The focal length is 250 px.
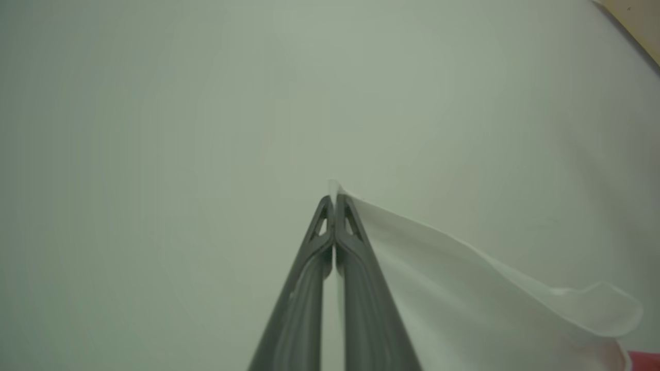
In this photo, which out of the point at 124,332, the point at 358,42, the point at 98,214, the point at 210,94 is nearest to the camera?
the point at 124,332

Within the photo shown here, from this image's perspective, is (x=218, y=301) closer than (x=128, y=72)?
Yes

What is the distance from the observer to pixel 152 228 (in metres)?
0.352

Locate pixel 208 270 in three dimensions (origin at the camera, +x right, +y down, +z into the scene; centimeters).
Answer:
(-17.2, 10.3, 34.1)

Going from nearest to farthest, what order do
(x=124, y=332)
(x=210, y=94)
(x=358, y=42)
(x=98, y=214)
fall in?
(x=124, y=332)
(x=98, y=214)
(x=210, y=94)
(x=358, y=42)

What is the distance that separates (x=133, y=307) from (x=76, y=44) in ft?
1.420

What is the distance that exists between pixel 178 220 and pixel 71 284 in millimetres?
160

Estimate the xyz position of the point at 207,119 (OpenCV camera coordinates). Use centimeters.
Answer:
(-20.6, -12.9, 40.8)

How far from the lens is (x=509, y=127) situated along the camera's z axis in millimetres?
535

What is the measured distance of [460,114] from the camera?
0.520m

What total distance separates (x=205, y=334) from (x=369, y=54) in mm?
548

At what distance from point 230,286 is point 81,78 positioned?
407 mm

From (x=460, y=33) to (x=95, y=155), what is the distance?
739mm

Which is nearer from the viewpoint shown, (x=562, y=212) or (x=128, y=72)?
(x=128, y=72)

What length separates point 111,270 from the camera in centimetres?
32.5

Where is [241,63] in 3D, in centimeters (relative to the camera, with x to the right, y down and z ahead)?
(-16.5, -24.2, 44.5)

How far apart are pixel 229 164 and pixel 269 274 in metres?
0.186

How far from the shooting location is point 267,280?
0.367 metres

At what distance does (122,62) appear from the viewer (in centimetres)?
38.6

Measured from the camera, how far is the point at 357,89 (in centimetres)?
47.8

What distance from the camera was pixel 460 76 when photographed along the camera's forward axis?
52.9 centimetres

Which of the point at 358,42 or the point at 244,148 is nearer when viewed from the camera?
the point at 244,148

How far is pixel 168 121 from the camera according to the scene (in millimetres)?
388
